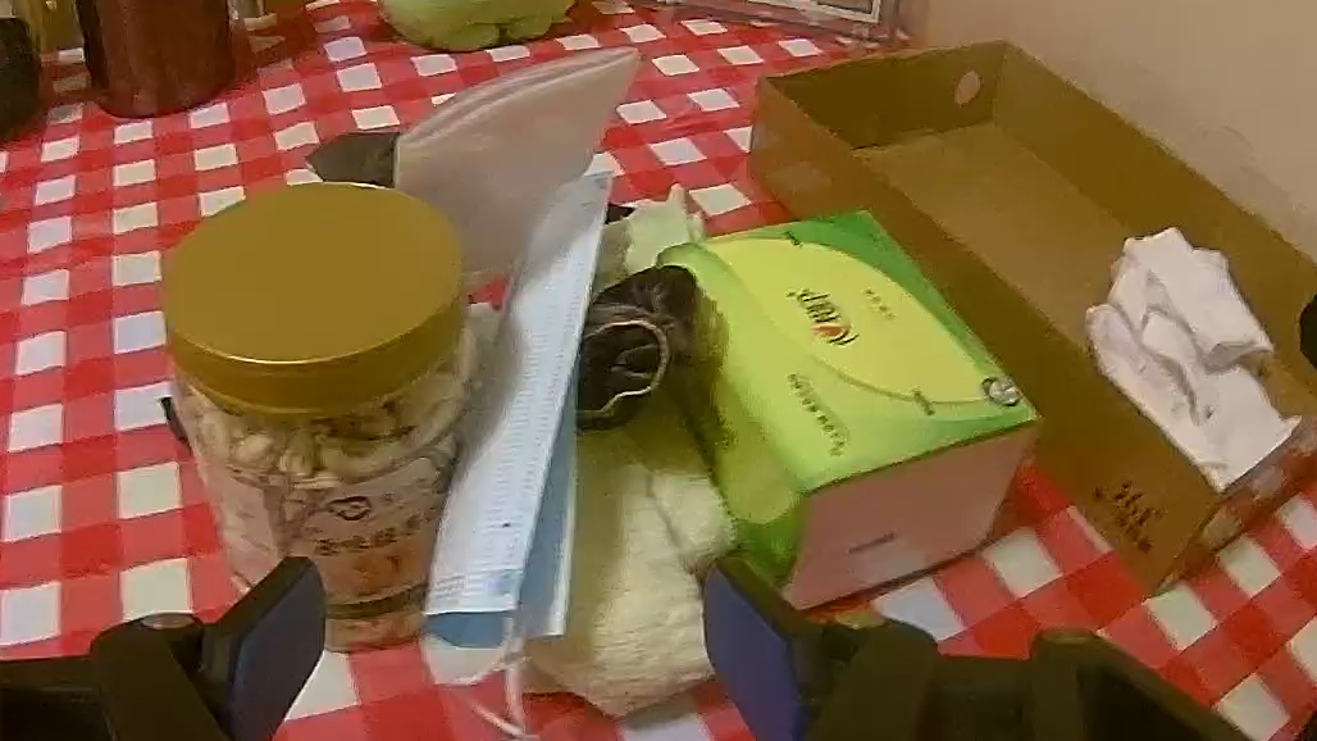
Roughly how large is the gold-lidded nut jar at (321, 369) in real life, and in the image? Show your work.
True size ≈ 16.2 cm
Endpoints: (301, 186), (352, 647)
Size in pixels = sqrt((352 - 301)^2 + (647 - 186)^2) = 464 px
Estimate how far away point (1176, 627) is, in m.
0.309
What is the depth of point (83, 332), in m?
0.463
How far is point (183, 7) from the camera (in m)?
0.606
